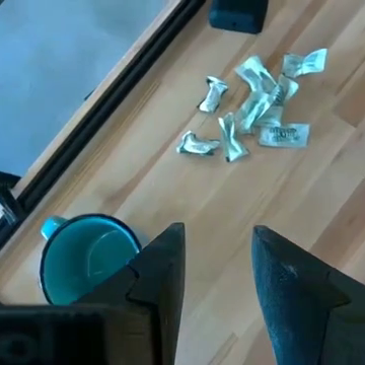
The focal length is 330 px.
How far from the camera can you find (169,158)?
44.3 centimetres

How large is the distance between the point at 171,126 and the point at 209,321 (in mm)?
258

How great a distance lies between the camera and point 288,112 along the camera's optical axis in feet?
1.415

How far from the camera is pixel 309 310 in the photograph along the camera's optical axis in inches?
2.70

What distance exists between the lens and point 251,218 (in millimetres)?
414

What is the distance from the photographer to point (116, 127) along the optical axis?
463 mm

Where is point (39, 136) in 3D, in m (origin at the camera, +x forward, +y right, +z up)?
(1.464, -0.631, 0.203)

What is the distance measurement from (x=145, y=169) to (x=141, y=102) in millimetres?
98

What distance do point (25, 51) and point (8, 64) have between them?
0.098m

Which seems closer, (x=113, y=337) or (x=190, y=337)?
(x=113, y=337)

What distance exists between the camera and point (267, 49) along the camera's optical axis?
451 millimetres

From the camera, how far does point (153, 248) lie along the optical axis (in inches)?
3.36

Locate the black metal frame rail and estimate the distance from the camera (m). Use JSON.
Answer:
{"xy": [94, 122], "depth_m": 0.457}

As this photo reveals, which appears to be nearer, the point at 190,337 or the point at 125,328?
the point at 125,328

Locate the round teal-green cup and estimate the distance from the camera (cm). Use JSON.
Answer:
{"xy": [87, 262], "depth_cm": 41.9}

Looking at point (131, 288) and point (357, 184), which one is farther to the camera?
point (357, 184)

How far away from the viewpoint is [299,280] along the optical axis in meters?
0.073

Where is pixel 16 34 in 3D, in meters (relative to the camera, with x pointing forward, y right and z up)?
(1.577, -0.787, 0.706)

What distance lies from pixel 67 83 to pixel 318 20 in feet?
4.182
